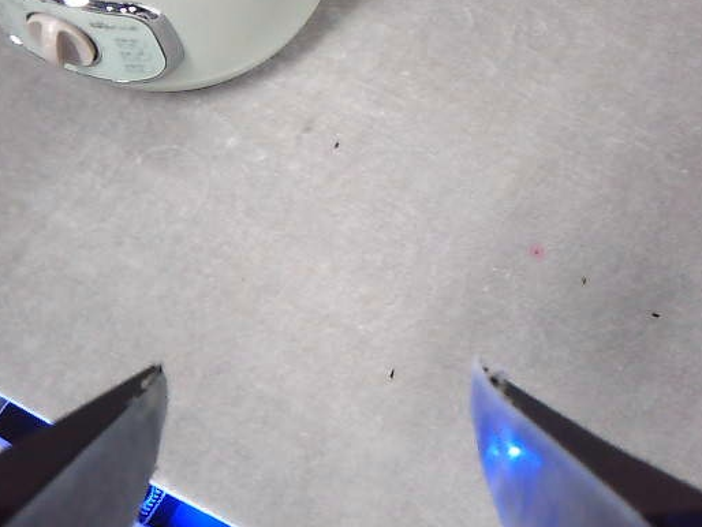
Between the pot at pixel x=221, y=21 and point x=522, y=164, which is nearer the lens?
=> the pot at pixel x=221, y=21
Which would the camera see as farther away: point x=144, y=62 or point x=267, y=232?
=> point x=267, y=232
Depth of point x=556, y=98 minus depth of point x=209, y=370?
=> 64 millimeters
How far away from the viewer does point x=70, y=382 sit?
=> 389 millimeters
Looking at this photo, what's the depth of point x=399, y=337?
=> 414 millimeters
